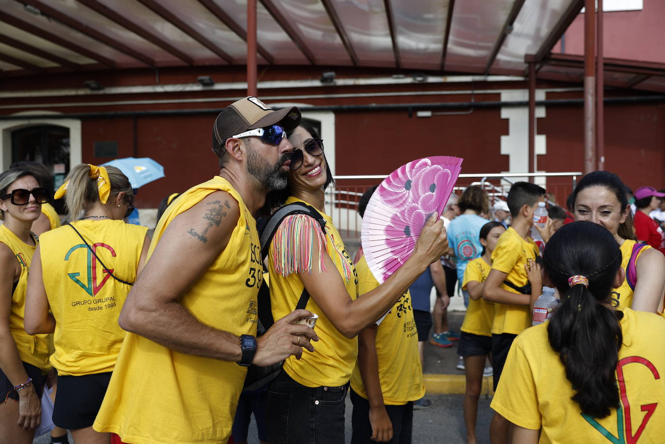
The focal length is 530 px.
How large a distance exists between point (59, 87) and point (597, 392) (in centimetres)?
1333

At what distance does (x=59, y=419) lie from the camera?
2.54m

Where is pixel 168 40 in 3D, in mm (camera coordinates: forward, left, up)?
(10180, 3169, 3497)

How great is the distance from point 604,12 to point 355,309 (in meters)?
14.1

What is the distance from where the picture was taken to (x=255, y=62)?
21.3ft

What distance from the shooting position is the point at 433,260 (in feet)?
6.55

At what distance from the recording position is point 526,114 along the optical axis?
11.0 metres

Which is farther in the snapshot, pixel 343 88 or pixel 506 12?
pixel 343 88

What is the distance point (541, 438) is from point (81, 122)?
42.0 feet

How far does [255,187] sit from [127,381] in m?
0.83

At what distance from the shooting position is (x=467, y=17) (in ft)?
27.5

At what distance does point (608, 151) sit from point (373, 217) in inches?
400

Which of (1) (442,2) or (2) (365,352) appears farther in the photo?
(1) (442,2)

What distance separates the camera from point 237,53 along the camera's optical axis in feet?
35.7

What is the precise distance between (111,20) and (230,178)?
26.8 ft

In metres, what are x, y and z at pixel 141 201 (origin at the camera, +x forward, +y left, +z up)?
(12.09, 4.40, 0.46)

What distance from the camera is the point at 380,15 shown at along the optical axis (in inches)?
337

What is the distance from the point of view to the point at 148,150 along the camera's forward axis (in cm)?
1208

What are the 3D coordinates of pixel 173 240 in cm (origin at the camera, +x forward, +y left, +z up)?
(166, 50, -6)

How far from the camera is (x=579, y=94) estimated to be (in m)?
10.8

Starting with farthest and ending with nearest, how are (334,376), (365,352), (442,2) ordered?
(442,2), (365,352), (334,376)

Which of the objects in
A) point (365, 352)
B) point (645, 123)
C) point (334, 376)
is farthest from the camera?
point (645, 123)
